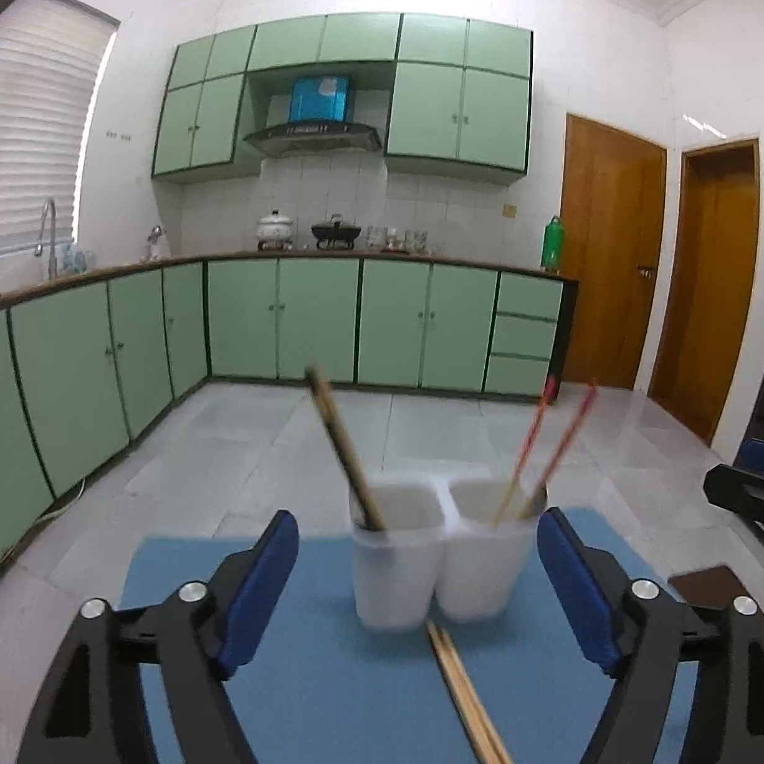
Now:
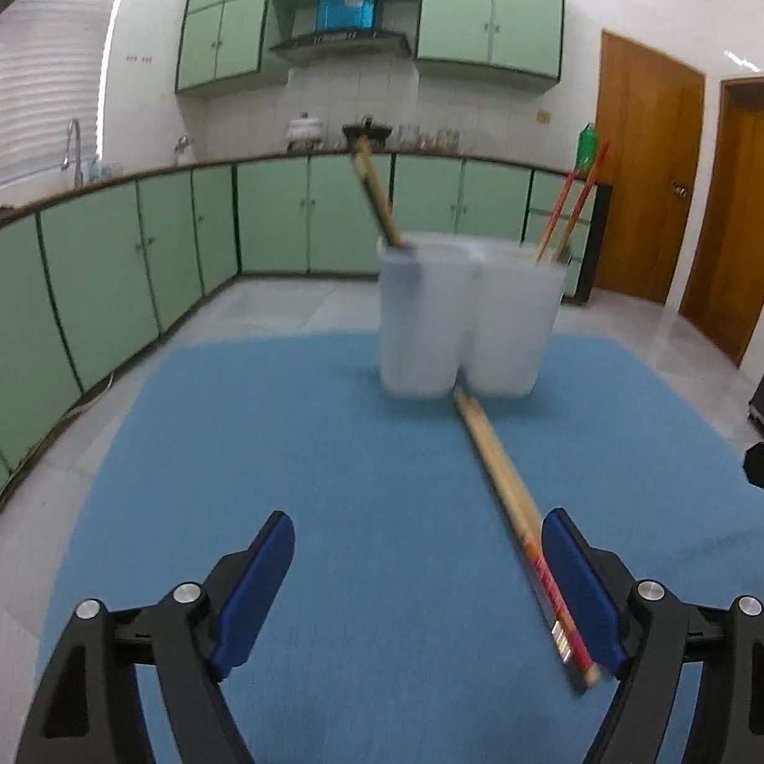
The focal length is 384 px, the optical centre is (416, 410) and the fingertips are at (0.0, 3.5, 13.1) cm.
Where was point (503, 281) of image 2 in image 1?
[477, 545]
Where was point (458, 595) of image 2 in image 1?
out of view
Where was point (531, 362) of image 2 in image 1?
[503, 585]
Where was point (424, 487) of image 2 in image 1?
[404, 732]
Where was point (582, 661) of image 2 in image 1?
out of view
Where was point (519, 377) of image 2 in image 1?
[492, 599]
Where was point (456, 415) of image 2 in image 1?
[430, 650]
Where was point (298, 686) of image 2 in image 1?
out of view
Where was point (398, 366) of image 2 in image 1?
[372, 606]
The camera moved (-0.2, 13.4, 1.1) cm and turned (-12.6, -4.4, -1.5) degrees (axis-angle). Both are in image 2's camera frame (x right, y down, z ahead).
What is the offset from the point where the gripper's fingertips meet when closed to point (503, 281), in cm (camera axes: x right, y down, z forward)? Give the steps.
In image 1: (477, 545)
Lens distortion: too large to triangulate
Depth ≈ 26.2 cm
Right of the camera ≈ 6.3 cm
Down from the camera ≈ -9.3 cm
From the fingertips = (right, down, depth) − fingertips = (6.3, -9.3, 26.2) − (0.0, 3.5, 13.1) = (6.3, -12.8, 13.1) cm
Would closing now pinch that exact spot? no
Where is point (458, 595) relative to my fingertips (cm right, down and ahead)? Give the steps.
In image 1: out of view, so can't triangulate
Depth ≈ 18.2 cm
Right of the camera ≈ 2.1 cm
Down from the camera ≈ 9.6 cm
From the fingertips = (right, down, depth) − fingertips = (2.1, 9.6, 18.2) − (0.0, 3.5, 13.1) = (2.1, 6.1, 5.1) cm
Would closing now pinch that exact spot? no
